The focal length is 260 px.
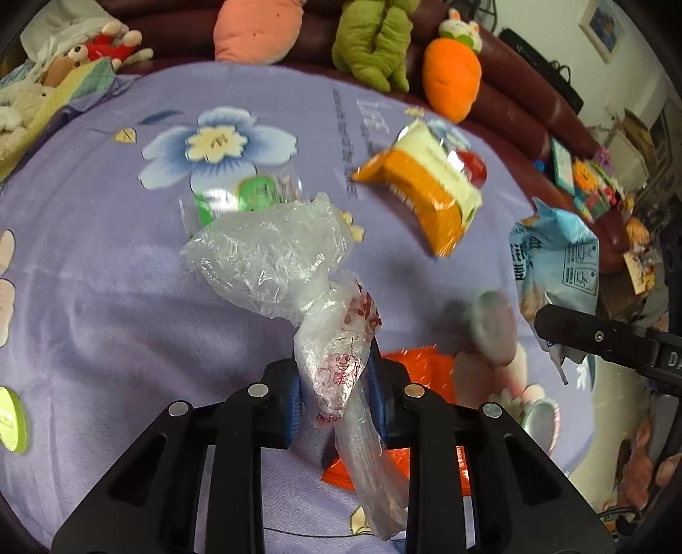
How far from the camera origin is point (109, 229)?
156 mm

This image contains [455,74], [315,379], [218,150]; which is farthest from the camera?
[455,74]

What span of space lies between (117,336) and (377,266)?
7.84 inches

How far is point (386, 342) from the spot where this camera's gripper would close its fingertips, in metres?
0.061

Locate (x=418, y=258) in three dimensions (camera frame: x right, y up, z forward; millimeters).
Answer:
(76, 16, 226)

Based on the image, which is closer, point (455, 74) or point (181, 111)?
point (181, 111)

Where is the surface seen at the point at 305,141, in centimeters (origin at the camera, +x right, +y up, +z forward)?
(-3.1, 15.4, 26.8)

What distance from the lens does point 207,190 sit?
19.8cm

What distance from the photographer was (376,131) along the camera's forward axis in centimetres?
32.9

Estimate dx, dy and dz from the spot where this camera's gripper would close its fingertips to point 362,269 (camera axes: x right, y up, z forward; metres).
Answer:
(0.023, 0.041, 0.072)

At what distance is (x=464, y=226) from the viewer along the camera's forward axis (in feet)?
0.744

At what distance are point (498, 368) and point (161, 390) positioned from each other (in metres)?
0.259

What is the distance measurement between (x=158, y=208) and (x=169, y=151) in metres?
0.084

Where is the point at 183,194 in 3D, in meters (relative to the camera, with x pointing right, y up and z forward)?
(-0.127, 0.070, 0.189)

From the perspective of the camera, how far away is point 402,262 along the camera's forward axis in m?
0.218

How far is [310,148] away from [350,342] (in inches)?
9.48

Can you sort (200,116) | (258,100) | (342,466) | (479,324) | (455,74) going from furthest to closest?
1. (455,74)
2. (258,100)
3. (200,116)
4. (479,324)
5. (342,466)

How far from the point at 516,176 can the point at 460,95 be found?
1.093 ft

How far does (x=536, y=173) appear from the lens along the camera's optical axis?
0.815m

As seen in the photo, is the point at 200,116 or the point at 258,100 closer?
the point at 200,116

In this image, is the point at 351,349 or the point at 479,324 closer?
the point at 351,349

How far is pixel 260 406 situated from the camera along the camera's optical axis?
6.9cm

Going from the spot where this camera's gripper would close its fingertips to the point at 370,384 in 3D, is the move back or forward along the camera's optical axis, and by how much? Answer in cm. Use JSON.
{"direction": "back", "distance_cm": 4.0}

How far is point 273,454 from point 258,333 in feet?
0.244

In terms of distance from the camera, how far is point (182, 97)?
26.9 centimetres

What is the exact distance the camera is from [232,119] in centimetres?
25.7

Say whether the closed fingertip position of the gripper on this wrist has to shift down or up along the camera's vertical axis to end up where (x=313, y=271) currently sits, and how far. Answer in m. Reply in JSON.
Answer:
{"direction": "up", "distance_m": 0.037}
